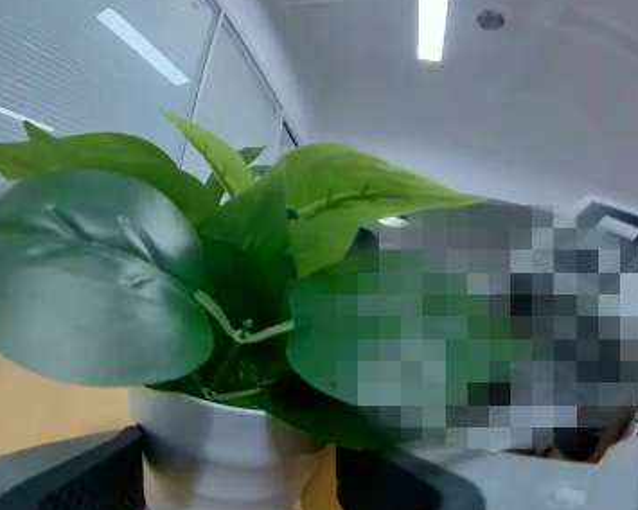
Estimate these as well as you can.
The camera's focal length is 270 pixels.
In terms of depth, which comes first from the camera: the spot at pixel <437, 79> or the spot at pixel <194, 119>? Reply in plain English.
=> I'd say the spot at pixel <194, 119>.
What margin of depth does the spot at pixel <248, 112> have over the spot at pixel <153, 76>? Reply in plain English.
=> I'd say 3.0 feet.
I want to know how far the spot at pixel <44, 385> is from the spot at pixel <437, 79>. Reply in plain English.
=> 12.0 feet or so.
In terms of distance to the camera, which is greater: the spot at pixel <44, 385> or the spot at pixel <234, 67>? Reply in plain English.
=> That would be the spot at pixel <234, 67>.
